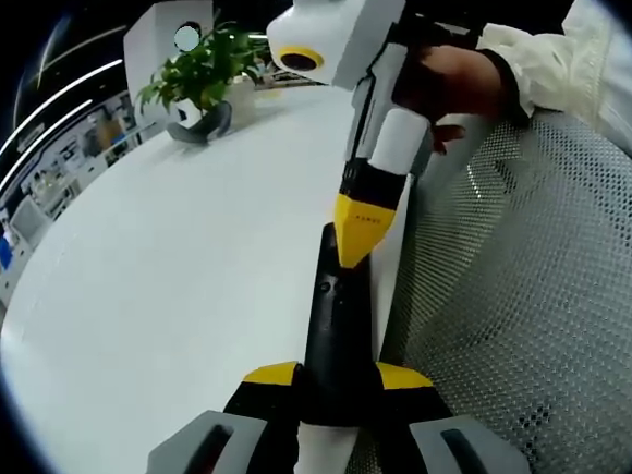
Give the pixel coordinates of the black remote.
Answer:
(335,328)

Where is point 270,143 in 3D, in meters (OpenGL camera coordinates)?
(-0.088, 0.176, -0.403)

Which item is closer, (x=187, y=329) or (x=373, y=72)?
(x=373, y=72)

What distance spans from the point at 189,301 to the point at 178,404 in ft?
0.28

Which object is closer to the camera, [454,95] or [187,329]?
[454,95]

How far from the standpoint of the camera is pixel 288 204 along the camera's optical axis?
0.807 ft

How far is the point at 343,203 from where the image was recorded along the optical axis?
0.12 m

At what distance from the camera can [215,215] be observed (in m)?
0.25

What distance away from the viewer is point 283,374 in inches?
3.44

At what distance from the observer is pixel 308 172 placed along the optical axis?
29.5cm

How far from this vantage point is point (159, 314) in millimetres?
156

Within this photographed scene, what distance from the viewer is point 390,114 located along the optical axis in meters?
0.09

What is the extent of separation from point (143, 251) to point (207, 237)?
3.80 inches

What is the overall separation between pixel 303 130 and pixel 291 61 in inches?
13.59

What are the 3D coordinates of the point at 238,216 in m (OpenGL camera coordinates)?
(-0.085, 0.023, -0.240)

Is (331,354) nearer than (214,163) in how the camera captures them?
Yes

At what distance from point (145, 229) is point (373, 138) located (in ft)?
0.99

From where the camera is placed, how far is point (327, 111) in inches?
22.50
